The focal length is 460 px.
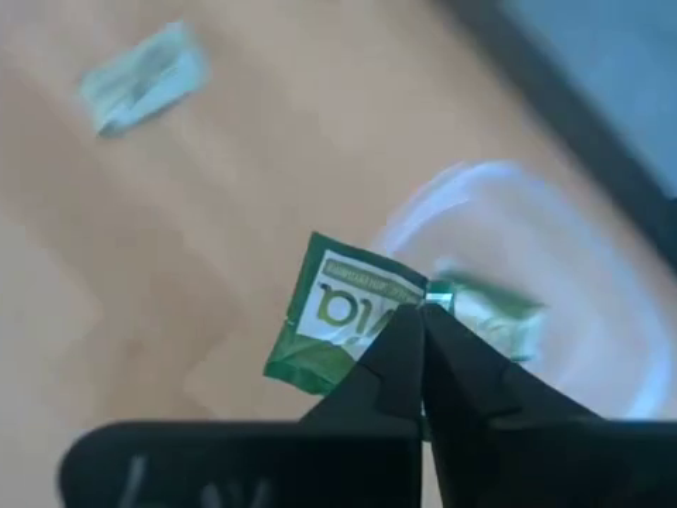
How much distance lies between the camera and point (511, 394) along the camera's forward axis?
6.2 centimetres

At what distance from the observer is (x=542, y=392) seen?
63 millimetres

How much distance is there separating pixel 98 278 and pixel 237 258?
0.217 feet

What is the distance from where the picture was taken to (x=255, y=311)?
233 millimetres

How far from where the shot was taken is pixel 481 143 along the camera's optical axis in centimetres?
25.7

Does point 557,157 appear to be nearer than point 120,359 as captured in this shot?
No

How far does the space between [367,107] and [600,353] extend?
0.635 feet

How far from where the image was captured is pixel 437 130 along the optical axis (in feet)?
0.836

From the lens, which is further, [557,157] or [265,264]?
[557,157]

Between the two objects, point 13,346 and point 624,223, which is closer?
point 13,346

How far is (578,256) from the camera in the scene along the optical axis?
0.259 meters

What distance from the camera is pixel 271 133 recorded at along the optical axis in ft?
0.799

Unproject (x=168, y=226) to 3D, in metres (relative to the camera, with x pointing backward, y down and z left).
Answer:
(-0.233, -0.014, 0.084)

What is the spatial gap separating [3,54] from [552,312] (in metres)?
0.315

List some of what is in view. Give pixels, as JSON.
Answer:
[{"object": "clear bin", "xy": [554, 311]}]

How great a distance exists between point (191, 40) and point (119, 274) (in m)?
0.126

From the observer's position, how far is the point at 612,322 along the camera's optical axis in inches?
10.19

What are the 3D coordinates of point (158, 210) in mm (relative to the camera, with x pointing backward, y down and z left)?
(-233, -22, 89)
